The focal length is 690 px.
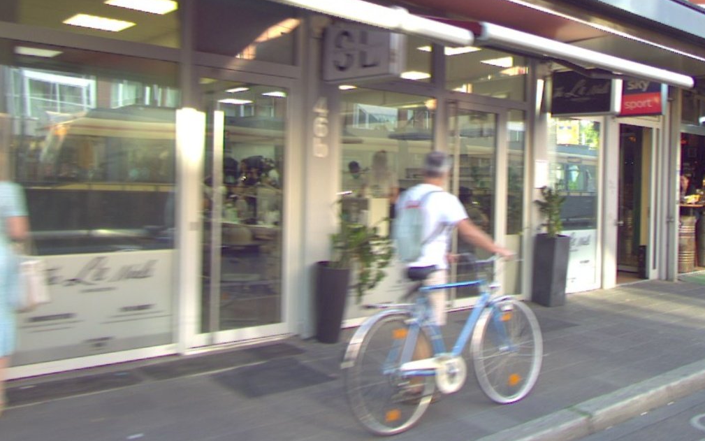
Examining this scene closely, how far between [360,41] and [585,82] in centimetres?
329

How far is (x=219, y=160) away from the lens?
5.54m

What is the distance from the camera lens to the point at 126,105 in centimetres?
510

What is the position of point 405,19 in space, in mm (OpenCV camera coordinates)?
(332, -1211, 4272)

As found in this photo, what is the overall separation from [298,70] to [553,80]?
365cm

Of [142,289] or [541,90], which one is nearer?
[142,289]

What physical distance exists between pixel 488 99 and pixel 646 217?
14.4 feet

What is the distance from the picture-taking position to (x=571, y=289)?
884 centimetres

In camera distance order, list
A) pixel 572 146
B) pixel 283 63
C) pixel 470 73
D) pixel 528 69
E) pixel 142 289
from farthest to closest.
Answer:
pixel 470 73 → pixel 572 146 → pixel 528 69 → pixel 283 63 → pixel 142 289

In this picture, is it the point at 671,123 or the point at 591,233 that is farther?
the point at 671,123

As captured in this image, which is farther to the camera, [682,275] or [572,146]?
[682,275]

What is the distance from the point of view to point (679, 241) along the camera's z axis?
10398mm

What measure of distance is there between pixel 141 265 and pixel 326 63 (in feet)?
7.43

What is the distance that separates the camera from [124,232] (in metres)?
5.18

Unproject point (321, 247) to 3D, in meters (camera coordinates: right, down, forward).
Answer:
(-0.27, 0.23, 6.23)

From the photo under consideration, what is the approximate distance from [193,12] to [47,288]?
2257 mm

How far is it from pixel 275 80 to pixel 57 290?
2.38m

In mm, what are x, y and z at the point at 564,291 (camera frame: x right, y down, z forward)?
(2484, 786, 8135)

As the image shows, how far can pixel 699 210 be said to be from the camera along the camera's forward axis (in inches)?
467

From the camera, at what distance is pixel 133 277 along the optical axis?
5.20 meters

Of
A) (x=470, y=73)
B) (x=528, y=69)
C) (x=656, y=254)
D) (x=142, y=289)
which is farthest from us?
(x=470, y=73)

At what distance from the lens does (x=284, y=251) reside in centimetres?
605

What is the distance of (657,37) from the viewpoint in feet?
26.3
